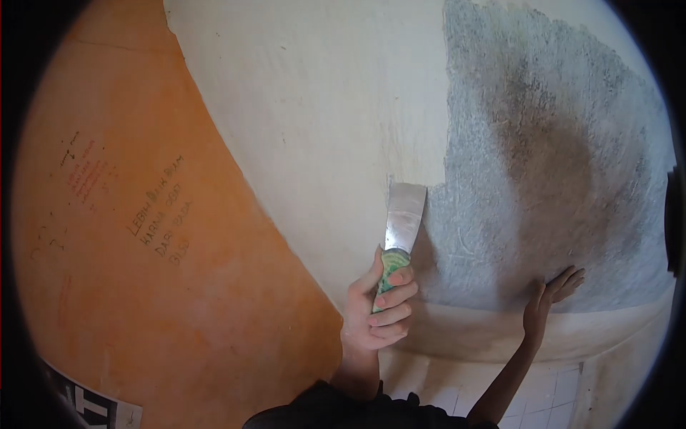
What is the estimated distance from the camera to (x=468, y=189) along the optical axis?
21.5cm

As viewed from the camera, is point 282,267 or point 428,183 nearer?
point 428,183

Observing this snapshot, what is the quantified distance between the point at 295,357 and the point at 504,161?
632 millimetres

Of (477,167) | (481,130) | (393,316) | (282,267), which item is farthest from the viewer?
(282,267)

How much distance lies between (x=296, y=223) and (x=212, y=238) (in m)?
0.152

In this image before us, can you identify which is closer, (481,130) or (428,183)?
(481,130)

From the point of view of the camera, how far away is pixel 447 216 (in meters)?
0.258

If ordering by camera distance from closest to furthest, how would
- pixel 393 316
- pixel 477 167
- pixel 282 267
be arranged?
pixel 477 167
pixel 393 316
pixel 282 267

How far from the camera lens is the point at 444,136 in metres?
0.182

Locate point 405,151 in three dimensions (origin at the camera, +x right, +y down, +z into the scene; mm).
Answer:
(60, -71, 212)

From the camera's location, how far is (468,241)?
0.276 metres

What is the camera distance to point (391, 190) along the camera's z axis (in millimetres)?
253

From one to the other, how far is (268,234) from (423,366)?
1.427 m

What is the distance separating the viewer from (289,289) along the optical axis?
0.480 metres

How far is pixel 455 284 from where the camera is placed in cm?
37.4

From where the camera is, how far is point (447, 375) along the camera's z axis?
1.240 metres

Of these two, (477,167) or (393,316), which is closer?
(477,167)

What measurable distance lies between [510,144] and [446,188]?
0.090 m

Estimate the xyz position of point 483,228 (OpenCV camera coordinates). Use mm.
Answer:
(178, 9, 247)

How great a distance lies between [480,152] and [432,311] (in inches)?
18.07

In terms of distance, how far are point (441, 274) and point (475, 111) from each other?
29.3cm

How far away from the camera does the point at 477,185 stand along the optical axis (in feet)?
0.679

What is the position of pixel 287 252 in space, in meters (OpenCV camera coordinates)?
(-0.130, 0.067, 0.464)
